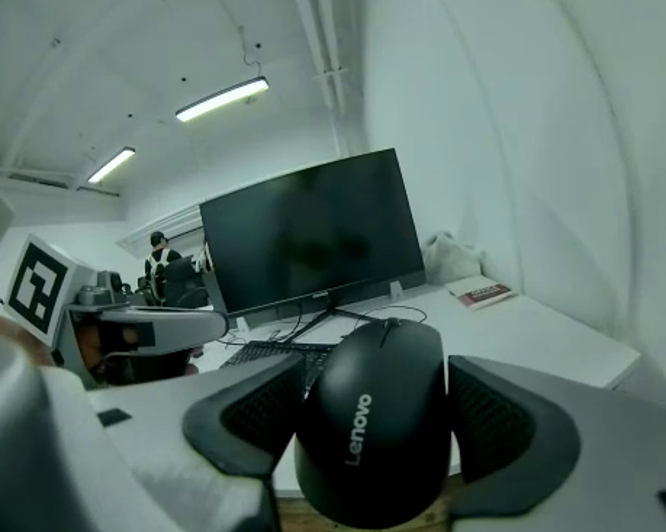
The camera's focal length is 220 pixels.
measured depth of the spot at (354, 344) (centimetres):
10.9
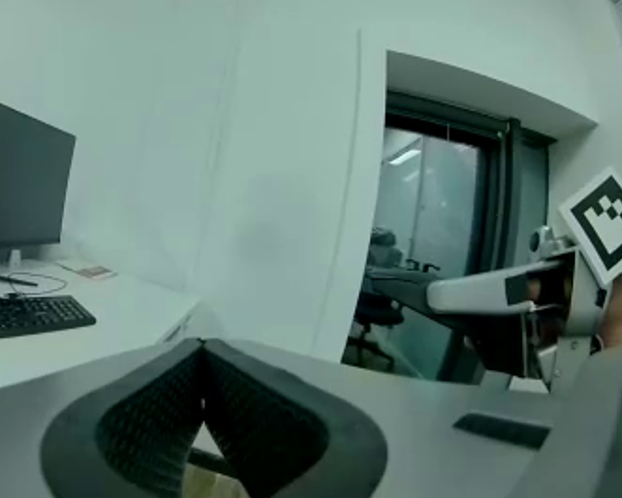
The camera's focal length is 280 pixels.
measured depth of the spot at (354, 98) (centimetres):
97.4
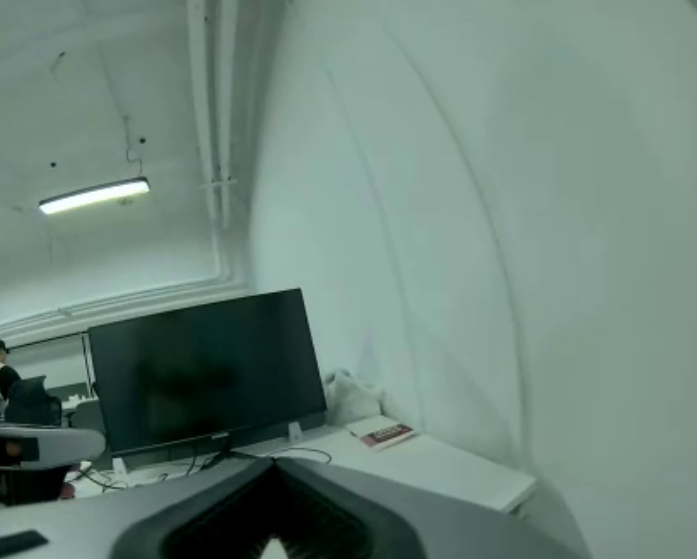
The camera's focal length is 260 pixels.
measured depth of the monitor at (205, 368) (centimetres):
54.4
